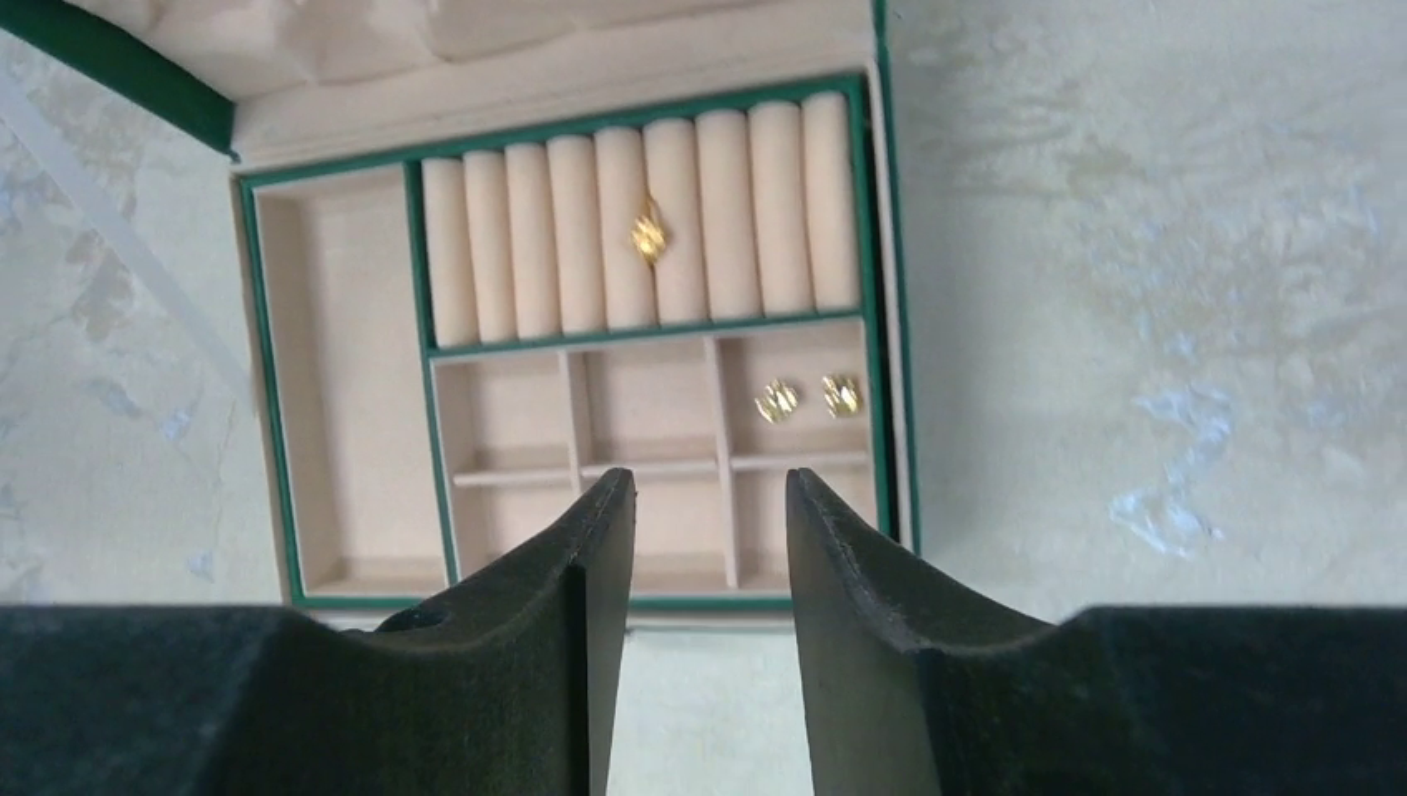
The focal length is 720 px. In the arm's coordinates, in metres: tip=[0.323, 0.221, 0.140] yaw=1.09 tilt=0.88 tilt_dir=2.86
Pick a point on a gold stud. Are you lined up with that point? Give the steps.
Gold stud: pixel (842, 388)
Where the gripper would land if lowered straight down: (772, 448)
Gap right in the picture ≈ 0.022 m
Gap up in the picture ≈ 0.019 m
Picture right, in the arm's axes = (cos(yaw), sin(yaw)) = (cos(1.09), sin(1.09)) = (0.462, 0.887)
Picture up, in the arm's axes = (-sin(yaw), cos(yaw)) = (-0.887, 0.462)
Move = gap right · picture right + gap up · picture up = 0.022 · (0.462, 0.887) + 0.019 · (-0.887, 0.462) = (-0.007, 0.028) m
New position = tip + move = (0.323, 0.221) + (-0.007, 0.028) = (0.316, 0.249) m
Distance to move = √((-0.007)² + 0.028²) = 0.029 m
Lined up (within 0.02 m)? 0.029 ≥ 0.02, so no
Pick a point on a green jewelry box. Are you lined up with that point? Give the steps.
Green jewelry box: pixel (569, 231)
Where the gripper would land if lowered straight down: (772, 448)
Gap right in the picture ≈ -0.063 m
Gap up in the picture ≈ 0.070 m
Picture right, in the arm's axes = (cos(yaw), sin(yaw)) = (cos(1.09), sin(1.09)) = (0.462, 0.887)
Picture up, in the arm's axes = (-sin(yaw), cos(yaw)) = (-0.887, 0.462)
Move = gap right · picture right + gap up · picture up = -0.063 · (0.462, 0.887) + 0.070 · (-0.887, 0.462) = (-0.091, -0.024) m
New position = tip + move = (0.323, 0.221) + (-0.091, -0.024) = (0.232, 0.197) m
Distance to move = √((-0.091)² + (-0.024)²) = 0.094 m
Lined up (within 0.02 m)? 0.094 ≥ 0.02, so no
